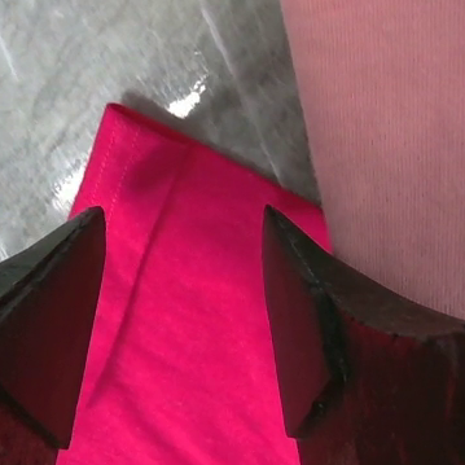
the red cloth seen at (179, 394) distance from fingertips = 3 in
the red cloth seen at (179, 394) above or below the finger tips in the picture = below
